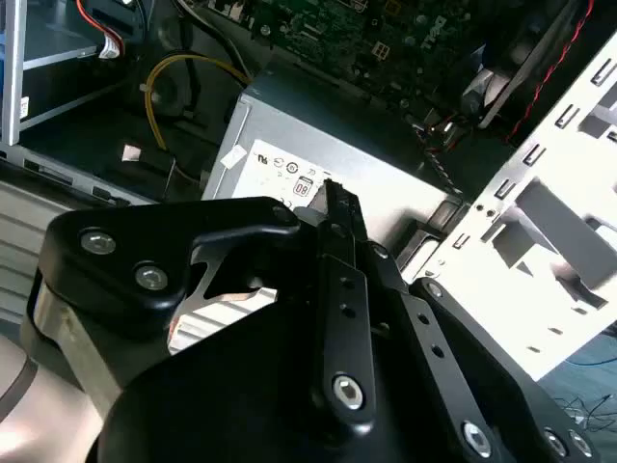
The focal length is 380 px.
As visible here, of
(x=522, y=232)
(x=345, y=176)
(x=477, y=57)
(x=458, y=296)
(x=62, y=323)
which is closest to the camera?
(x=62, y=323)

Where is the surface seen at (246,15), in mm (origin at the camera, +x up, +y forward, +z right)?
(169, 301, -48)

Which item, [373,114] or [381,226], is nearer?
[381,226]

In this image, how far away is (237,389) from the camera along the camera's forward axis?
65mm

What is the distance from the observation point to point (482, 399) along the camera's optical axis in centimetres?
9.2

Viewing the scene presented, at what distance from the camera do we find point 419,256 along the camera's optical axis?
231 millimetres

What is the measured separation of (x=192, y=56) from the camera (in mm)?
286

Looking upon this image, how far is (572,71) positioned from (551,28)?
0.87 inches

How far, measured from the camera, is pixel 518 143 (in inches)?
7.89

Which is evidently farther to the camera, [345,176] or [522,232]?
[522,232]

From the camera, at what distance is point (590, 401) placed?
1.866 m

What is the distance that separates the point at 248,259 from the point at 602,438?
2749 millimetres

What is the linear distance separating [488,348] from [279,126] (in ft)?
0.494

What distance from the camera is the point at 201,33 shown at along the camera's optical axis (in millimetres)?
319

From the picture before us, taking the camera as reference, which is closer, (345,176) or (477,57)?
(345,176)

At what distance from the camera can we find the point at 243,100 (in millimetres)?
200

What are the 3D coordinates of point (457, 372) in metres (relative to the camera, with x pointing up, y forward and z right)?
(-0.031, 0.081, 0.032)

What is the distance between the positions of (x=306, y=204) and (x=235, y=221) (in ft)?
0.419

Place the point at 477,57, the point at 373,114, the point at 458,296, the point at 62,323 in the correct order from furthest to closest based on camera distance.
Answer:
the point at 458,296, the point at 373,114, the point at 477,57, the point at 62,323

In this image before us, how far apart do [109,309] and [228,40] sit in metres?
0.294

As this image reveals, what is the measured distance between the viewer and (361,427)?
6.1cm

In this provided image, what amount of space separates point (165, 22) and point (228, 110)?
0.086 meters

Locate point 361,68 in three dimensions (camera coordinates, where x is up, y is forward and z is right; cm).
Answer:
(13.5, 32.0, 4.5)
